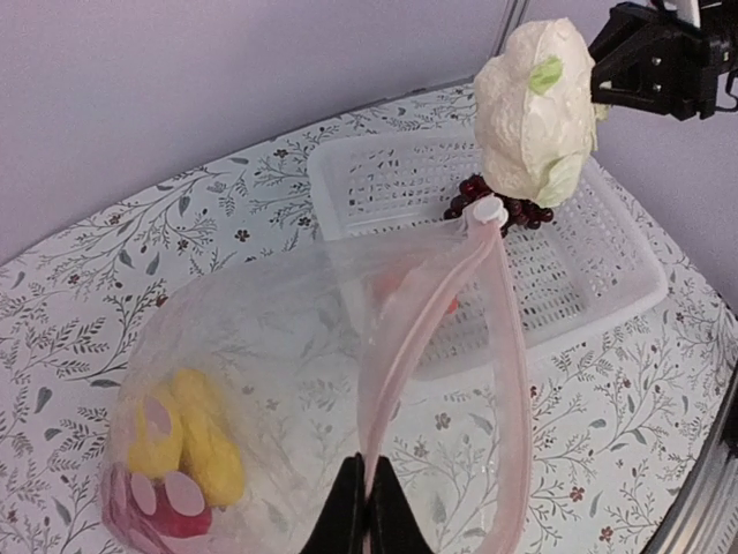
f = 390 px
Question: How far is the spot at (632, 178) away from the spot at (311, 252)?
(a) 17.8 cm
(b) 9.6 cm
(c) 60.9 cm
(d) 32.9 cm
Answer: (c) 60.9 cm

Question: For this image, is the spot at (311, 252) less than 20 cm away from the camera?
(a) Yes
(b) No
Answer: (b) No

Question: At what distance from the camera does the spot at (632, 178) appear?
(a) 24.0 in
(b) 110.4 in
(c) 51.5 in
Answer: (a) 24.0 in

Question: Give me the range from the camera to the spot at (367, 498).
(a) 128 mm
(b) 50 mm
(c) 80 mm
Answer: (c) 80 mm

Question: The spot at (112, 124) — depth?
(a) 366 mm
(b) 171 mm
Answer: (a) 366 mm

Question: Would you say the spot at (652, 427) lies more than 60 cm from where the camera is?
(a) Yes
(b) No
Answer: (b) No

